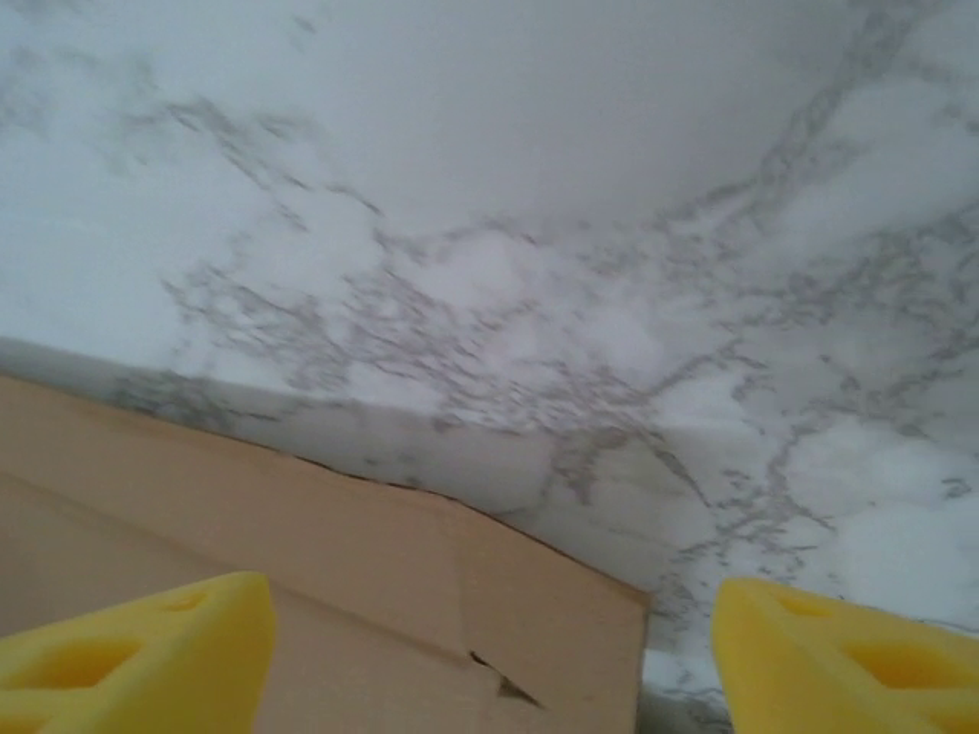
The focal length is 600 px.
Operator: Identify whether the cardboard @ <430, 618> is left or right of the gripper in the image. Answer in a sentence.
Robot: Relative to my fingers, the cardboard @ <430, 618> is on my left.
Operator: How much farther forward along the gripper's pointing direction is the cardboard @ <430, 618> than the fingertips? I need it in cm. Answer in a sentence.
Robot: The approach depth from the fingertips to the cardboard @ <430, 618> is about 4.7 cm.
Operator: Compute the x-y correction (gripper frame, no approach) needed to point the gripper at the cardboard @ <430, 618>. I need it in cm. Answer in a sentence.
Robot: To center the cardboard @ <430, 618> on the tool axis, the gripper moves 1.7 cm to the left and 5.3 cm down.
